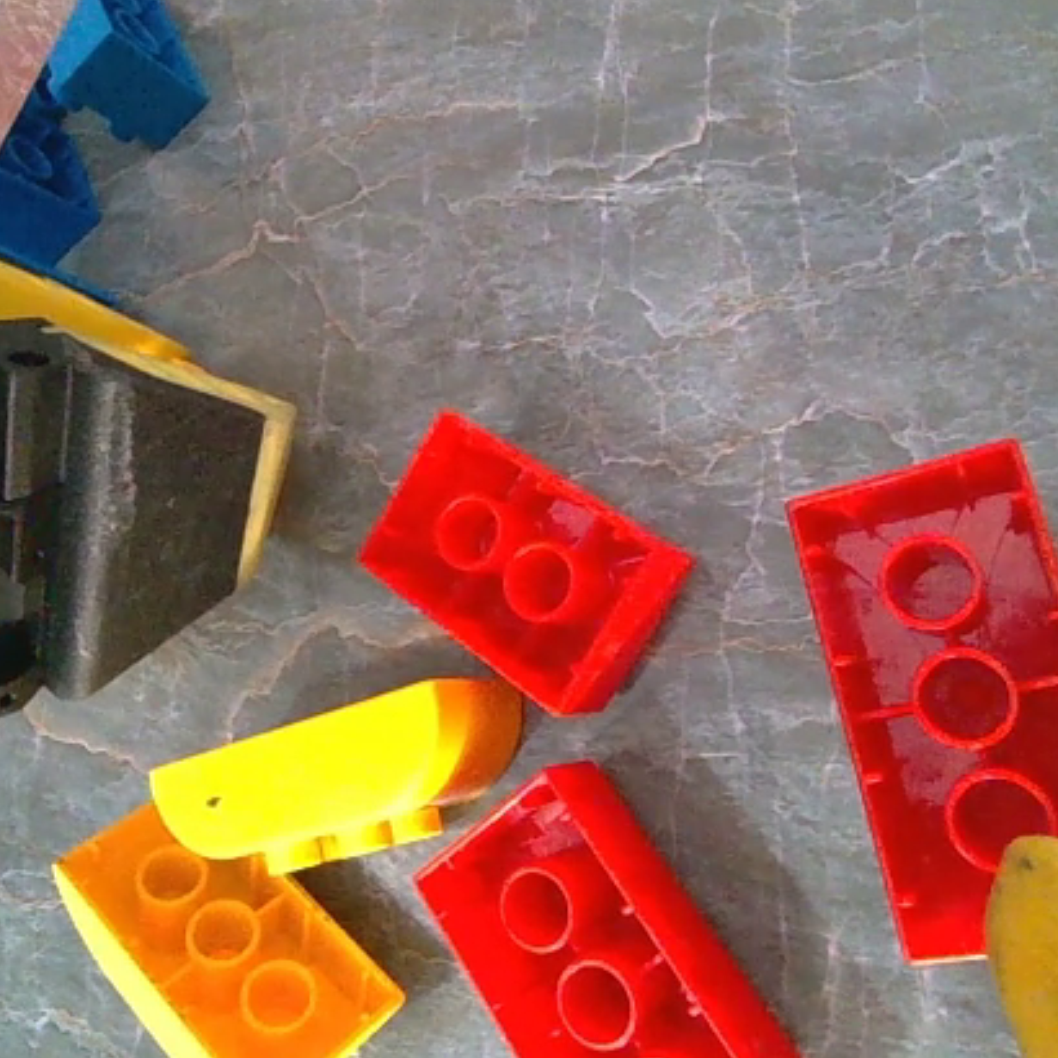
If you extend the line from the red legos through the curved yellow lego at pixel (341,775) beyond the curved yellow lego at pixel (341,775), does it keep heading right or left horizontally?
left
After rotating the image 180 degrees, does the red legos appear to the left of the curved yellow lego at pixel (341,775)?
yes
